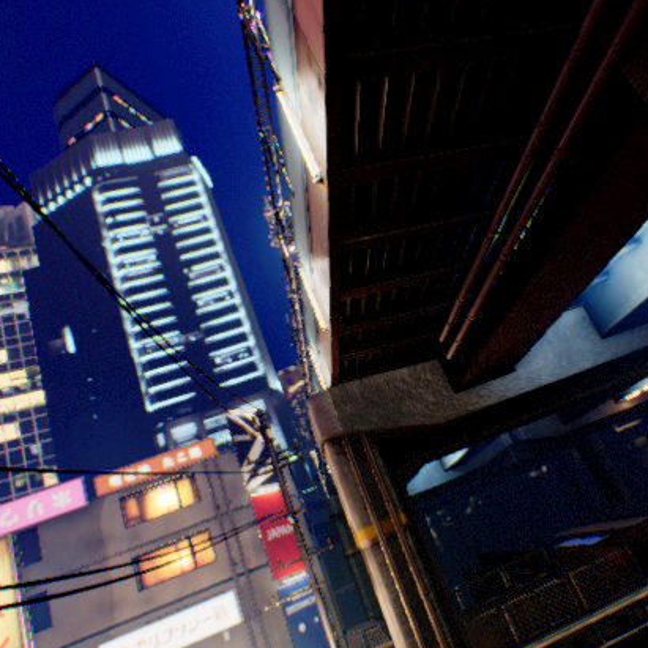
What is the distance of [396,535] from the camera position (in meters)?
14.0

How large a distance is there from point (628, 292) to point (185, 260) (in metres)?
57.4

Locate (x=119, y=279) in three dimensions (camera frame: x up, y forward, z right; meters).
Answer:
(4.94, 63.99, -24.06)

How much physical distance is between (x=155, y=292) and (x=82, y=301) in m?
8.11

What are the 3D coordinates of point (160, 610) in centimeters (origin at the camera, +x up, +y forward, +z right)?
(-1339, 2343, -753)

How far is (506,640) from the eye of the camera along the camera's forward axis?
15.3 m

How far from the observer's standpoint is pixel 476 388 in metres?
15.2

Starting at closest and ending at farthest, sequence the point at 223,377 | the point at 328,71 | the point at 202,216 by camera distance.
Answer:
1. the point at 328,71
2. the point at 223,377
3. the point at 202,216

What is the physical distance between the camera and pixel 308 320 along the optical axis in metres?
15.7

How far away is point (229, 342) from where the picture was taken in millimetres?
60037

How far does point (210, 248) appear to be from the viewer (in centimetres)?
6577

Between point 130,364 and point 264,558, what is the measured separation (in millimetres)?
39848

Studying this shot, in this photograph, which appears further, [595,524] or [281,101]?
[595,524]

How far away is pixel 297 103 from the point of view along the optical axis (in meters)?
7.73

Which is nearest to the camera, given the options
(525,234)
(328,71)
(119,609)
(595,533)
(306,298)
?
(328,71)

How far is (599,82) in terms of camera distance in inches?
233

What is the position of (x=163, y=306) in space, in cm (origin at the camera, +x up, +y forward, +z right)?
(175, 6229, -1859)

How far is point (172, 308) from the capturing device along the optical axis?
62.2 m

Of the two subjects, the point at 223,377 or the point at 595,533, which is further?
the point at 223,377

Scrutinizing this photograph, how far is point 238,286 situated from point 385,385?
4987cm

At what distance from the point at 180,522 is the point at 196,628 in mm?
4842

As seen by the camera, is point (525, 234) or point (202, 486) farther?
point (202, 486)

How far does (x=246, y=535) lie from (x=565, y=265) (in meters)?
21.1
